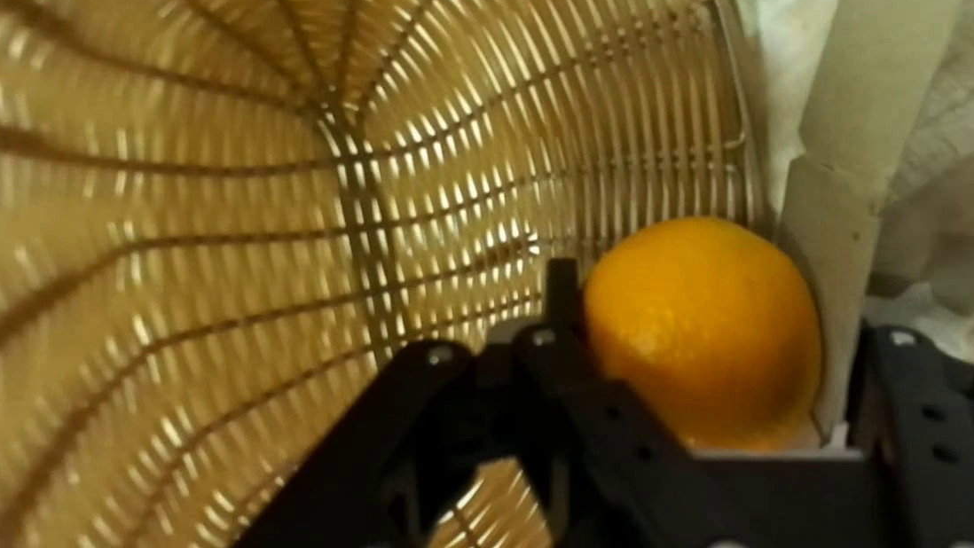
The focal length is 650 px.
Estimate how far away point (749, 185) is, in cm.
16.9
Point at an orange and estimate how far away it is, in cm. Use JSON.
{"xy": [701, 314], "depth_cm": 12.4}
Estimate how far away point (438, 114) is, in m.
0.216
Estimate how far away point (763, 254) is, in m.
0.135
